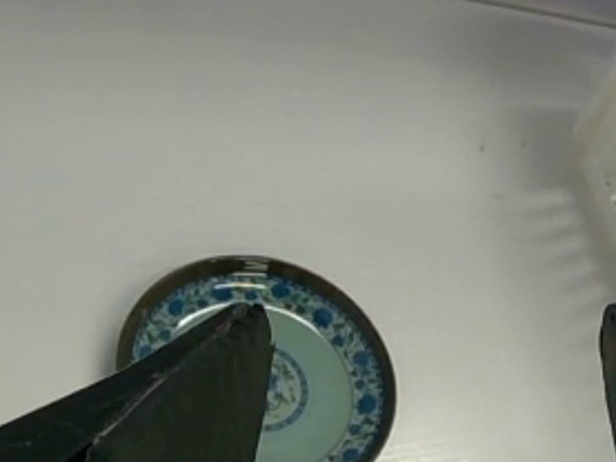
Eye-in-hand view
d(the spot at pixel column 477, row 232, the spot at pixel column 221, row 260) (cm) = 19.5
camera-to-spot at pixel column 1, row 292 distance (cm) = 46.9
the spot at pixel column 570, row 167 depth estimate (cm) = 68.5
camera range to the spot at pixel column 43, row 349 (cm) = 45.6
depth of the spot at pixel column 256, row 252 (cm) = 53.4
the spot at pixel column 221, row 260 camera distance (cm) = 49.9
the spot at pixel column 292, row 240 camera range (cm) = 54.7
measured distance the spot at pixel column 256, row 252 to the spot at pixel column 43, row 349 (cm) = 13.4
